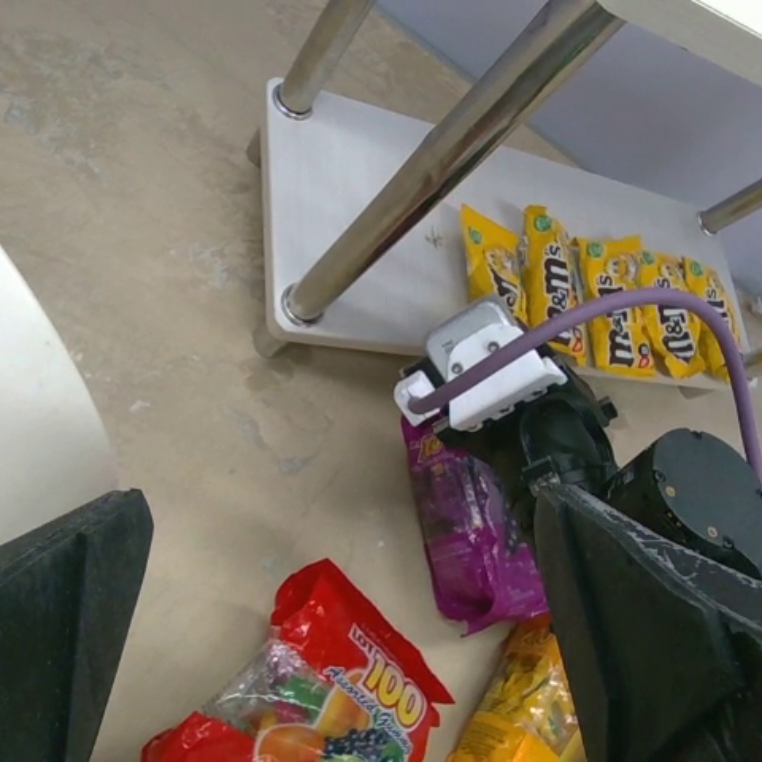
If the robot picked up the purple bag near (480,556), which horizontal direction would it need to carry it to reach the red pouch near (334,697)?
Left

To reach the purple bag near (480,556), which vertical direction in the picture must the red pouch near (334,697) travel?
Up

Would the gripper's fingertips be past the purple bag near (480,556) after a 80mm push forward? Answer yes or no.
No

